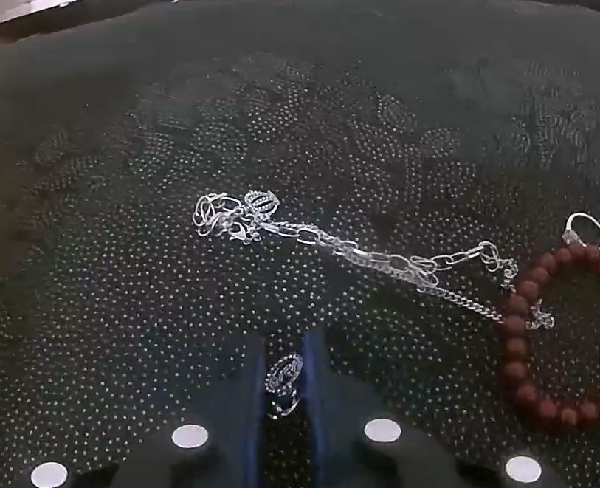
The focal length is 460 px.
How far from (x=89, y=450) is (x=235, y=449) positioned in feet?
0.202

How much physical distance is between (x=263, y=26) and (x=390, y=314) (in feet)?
0.665

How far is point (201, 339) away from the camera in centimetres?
13.3

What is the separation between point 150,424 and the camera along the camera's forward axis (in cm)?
11.6

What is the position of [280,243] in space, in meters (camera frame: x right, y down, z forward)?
(-0.007, 0.000, 0.154)

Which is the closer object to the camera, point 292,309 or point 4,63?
point 292,309

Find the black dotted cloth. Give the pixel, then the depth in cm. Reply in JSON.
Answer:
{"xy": [425, 111], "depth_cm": 19.8}

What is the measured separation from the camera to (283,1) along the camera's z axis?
279 millimetres

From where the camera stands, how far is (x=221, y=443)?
0.079 meters

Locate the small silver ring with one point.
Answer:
(285, 380)

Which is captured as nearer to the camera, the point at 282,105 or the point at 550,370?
the point at 550,370

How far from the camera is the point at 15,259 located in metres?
0.152

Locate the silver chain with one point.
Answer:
(351, 251)

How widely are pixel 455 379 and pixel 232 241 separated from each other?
3.38 inches

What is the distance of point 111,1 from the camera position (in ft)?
4.090

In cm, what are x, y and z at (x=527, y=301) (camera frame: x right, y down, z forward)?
(7.3, 1.9, 13.2)

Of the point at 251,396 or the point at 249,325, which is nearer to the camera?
the point at 251,396

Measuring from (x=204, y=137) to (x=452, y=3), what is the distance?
0.715 ft

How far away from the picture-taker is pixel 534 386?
116 mm

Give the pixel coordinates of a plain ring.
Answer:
[587,229]

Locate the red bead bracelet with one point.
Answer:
(573, 339)

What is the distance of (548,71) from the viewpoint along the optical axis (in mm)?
225
